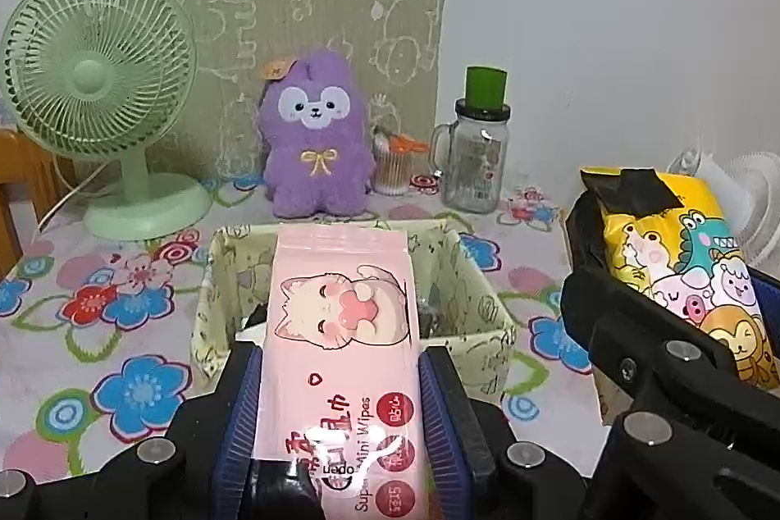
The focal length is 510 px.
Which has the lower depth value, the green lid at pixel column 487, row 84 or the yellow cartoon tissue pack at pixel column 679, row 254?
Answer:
Pretty sure it's the yellow cartoon tissue pack.
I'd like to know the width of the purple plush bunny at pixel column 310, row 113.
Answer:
I'd estimate 5.0 inches.
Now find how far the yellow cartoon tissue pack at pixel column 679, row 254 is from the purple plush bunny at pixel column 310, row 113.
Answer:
About 21.3 inches, straight-line.
